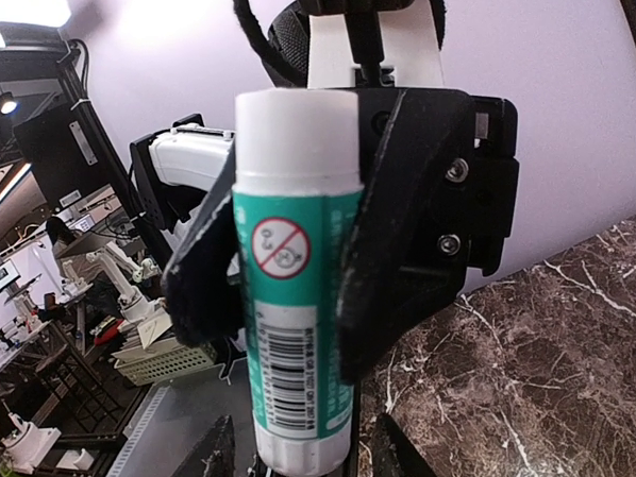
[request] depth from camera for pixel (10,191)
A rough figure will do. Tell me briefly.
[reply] About 3366 mm from the camera.
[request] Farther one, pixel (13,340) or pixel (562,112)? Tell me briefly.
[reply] Pixel (13,340) is further.
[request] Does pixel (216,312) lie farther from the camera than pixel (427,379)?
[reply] No
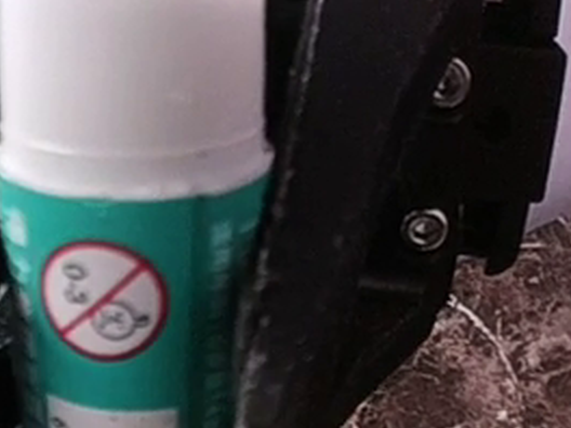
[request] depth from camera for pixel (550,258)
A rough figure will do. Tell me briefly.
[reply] About 582 mm from the camera.
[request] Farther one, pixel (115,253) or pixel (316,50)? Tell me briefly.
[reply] Pixel (316,50) is further.
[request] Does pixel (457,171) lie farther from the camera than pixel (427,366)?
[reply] No
